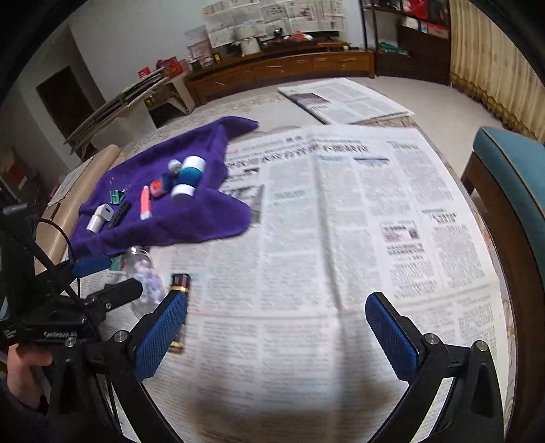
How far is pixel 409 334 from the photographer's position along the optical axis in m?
0.067

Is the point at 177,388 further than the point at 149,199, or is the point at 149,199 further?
the point at 149,199

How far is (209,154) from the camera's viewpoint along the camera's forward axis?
0.262 metres

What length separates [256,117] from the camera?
37.7cm

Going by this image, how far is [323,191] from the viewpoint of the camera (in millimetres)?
225

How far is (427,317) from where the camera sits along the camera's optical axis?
13.0 cm

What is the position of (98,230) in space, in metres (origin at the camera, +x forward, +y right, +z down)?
(0.283, -0.328, -0.004)

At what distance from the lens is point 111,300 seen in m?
0.118

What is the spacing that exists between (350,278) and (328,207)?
0.079 meters

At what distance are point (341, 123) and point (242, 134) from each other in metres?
0.173

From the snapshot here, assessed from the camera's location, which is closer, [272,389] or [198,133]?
[272,389]

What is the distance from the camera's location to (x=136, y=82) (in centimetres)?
92.9

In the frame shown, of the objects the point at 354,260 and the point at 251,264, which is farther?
the point at 251,264

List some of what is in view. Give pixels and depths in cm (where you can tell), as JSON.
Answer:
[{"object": "dark box", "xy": [179, 290]}, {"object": "teal chair", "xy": [511, 177]}, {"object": "folded newspaper", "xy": [341, 99], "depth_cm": 35.9}]

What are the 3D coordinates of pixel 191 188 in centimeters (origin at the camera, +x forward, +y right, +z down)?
(23.2, -10.1, -5.2)

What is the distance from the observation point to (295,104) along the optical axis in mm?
381

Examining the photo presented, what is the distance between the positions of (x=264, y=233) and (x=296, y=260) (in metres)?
0.046

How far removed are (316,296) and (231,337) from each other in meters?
0.081
